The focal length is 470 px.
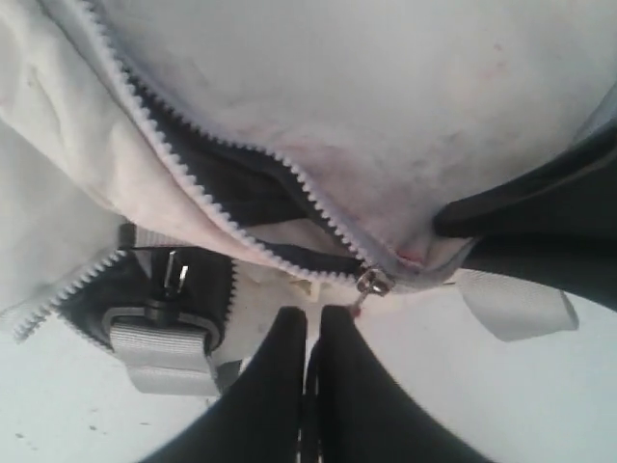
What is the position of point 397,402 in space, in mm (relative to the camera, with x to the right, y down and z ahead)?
(15, 31, 77)

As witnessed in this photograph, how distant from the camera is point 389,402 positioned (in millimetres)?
76

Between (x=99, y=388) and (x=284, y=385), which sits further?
(x=99, y=388)

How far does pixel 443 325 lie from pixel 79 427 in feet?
0.66

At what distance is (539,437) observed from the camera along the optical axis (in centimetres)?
28.8

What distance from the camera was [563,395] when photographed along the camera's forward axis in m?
0.29

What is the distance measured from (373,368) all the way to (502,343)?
0.23 metres

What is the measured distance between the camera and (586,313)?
0.30 m

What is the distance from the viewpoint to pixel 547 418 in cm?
29.0

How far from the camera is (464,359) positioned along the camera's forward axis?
0.922 feet

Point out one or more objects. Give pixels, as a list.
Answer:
- black buckle (162, 313)
- zipper slider (373, 282)

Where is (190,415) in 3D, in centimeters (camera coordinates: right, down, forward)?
(-5.9, 10.4, 24.4)

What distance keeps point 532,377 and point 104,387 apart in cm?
24.3

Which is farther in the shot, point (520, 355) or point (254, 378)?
point (520, 355)

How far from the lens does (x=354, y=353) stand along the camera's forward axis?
0.302 ft

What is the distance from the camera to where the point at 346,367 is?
0.09 m

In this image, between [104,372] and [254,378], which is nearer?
[254,378]
